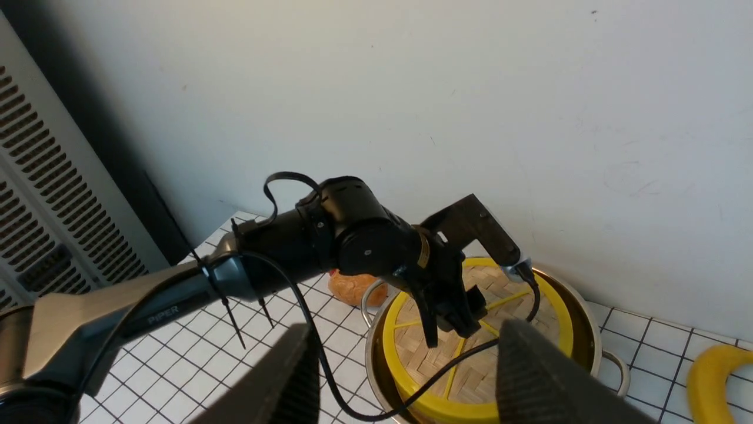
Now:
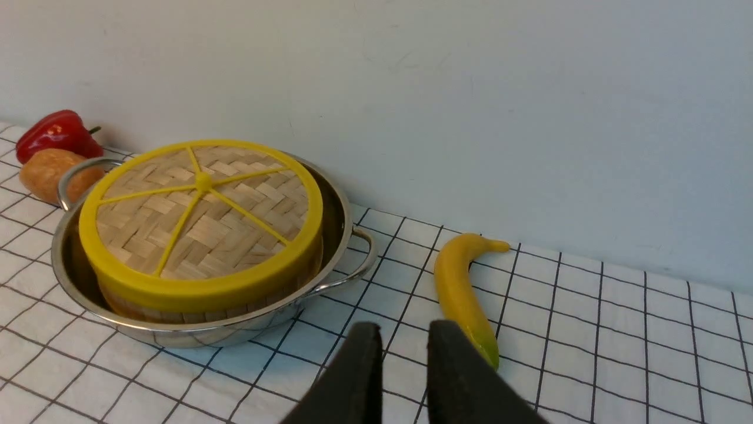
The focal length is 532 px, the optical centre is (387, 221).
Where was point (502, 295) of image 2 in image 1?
out of view
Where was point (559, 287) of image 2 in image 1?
out of view
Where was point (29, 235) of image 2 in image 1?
[338, 333]
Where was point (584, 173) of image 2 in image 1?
out of view
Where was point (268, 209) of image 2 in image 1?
hidden
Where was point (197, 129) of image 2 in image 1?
hidden
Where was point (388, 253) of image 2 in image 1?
[636, 361]
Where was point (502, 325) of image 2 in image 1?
out of view
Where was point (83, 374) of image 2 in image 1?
out of view
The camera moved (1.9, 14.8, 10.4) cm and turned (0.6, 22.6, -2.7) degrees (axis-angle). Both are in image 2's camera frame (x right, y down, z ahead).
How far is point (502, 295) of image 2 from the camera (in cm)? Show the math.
Match in image 1: out of view, so can't triangulate
Depth: about 57.4 cm
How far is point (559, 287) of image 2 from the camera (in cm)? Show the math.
Match in image 1: out of view, so can't triangulate
Depth: about 58.9 cm
